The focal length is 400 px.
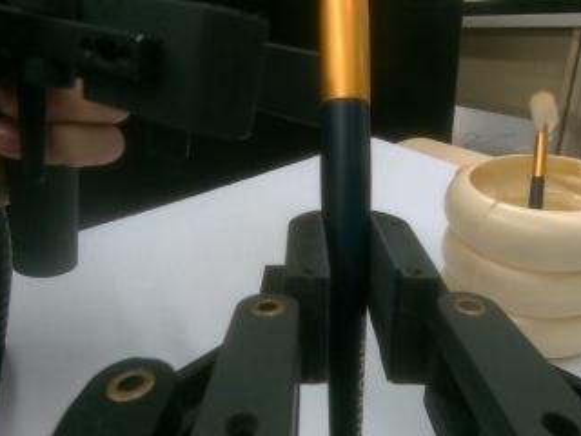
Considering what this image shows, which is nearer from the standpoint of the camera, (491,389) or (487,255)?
(491,389)

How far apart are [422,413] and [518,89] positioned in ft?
5.511

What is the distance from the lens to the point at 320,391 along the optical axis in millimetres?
234

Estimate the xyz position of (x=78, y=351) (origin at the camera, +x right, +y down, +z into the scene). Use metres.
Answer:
(-0.151, 0.095, 0.287)

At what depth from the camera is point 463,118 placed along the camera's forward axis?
95.01 inches

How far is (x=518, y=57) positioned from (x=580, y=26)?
24.0cm

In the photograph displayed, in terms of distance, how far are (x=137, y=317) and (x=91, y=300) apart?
0.053 metres

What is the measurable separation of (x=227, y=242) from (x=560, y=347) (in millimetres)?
282

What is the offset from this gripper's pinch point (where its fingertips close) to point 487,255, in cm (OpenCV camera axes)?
(9.4, 1.4, 10.0)

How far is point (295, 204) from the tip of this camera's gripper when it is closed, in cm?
33.4

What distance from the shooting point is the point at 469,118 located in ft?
7.815

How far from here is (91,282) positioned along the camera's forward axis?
1.183 feet

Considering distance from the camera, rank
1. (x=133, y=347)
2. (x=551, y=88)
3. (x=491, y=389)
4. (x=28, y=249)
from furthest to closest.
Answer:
(x=551, y=88), (x=133, y=347), (x=28, y=249), (x=491, y=389)

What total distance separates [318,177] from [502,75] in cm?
144.9

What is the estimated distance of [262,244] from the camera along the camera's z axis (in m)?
0.383

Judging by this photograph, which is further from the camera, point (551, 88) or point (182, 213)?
point (551, 88)

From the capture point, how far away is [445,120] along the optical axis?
48.14 inches

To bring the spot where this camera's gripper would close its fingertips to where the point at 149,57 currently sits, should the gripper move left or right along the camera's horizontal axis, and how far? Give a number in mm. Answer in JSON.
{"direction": "left", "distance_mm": 41}

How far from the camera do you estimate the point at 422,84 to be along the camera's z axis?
110.0 cm

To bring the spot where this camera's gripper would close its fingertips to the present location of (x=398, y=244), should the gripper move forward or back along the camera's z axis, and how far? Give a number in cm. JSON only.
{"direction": "back", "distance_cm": 3.2}

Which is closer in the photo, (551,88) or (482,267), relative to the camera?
(482,267)

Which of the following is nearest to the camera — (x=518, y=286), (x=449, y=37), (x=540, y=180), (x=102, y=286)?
(x=518, y=286)

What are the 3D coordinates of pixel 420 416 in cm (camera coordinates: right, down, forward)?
(7.1, 10.8, 21.0)

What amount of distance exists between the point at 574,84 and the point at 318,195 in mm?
1354

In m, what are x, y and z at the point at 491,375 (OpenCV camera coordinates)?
(0.026, 0.020, 0.050)

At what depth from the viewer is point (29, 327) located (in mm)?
316

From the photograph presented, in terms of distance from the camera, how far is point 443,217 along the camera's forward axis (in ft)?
1.260
